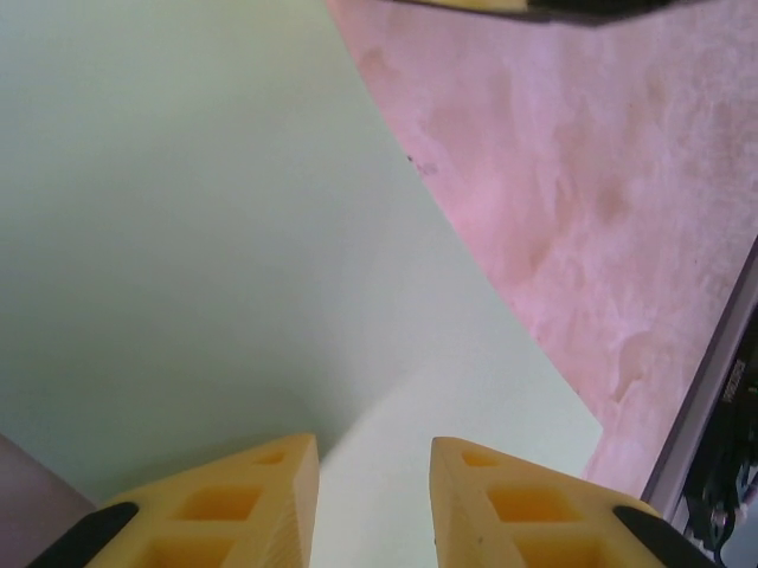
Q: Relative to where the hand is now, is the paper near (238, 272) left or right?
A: Left.
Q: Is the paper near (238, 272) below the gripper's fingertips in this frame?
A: No.
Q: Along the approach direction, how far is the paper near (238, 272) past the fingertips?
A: 1.5 centimeters.
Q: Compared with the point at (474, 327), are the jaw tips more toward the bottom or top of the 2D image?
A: Bottom.
